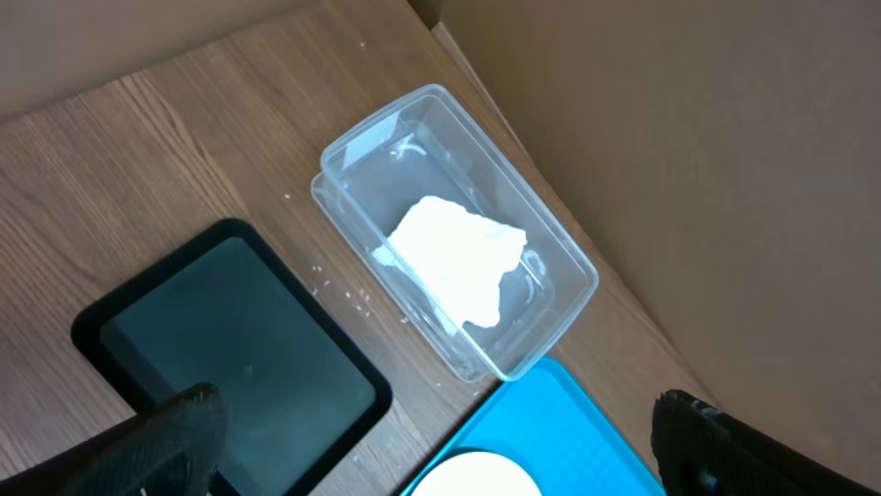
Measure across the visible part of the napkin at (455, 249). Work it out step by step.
Actual size ≈ 12.2 cm
Edges: (435, 300), (470, 213)
Size in pixels = sqrt((470 - 435)^2 + (300 - 213)^2) = 94 px
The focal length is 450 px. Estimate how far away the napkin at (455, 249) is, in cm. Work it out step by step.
Distance = focal length * actual size / size in pixels = 450 * 12.2 / 94 = 58.4 cm
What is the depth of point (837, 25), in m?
0.359
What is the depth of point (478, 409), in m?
0.552
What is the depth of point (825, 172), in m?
0.415
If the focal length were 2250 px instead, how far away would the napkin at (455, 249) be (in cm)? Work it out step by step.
Distance = focal length * actual size / size in pixels = 2250 * 12.2 / 94 = 292.0 cm
